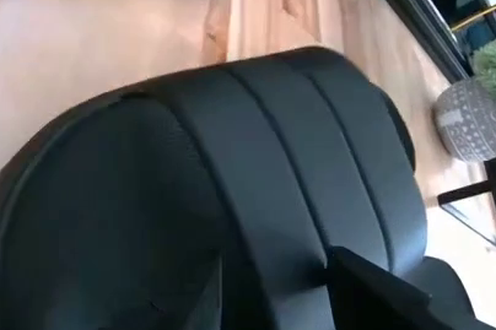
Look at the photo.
How far should the end effector advance along its axis to be level with the ribbed strap at (297,172), in millimeters?
9 mm
With a tolerance of 10 mm, is the gripper pointed at the ribbed strap at (297,172)?
no
